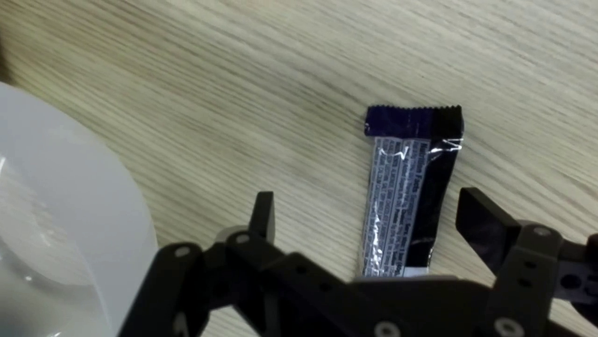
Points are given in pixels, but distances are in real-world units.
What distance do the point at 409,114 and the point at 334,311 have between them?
0.377 feet

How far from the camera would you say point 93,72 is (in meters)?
0.188

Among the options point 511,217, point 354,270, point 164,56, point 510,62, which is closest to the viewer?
point 511,217

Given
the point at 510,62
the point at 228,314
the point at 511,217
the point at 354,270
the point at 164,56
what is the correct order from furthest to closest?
the point at 228,314 → the point at 354,270 → the point at 164,56 → the point at 510,62 → the point at 511,217

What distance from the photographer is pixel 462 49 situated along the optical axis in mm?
160

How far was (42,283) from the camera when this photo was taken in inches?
9.38

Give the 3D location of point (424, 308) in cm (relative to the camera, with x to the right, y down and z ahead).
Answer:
(3.0, 3.5, 8.4)

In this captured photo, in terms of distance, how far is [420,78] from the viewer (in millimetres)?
166

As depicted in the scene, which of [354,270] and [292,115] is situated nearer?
[292,115]

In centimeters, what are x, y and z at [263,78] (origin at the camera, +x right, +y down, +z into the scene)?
(-2.0, -4.4, 17.6)

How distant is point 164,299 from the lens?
0.085 m

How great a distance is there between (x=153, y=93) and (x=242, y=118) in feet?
0.168

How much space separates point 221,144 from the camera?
190 mm

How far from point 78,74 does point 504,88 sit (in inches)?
8.75

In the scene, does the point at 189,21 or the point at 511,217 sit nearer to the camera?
the point at 511,217

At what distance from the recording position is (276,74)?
0.573 ft

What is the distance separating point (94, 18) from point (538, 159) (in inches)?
9.39

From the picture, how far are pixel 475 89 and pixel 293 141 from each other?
0.305 ft

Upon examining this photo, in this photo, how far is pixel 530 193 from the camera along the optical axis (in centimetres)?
17.5

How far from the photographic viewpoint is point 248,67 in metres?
0.176

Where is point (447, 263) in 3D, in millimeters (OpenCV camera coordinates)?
(82, 56, 192)

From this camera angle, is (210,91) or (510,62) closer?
(510,62)
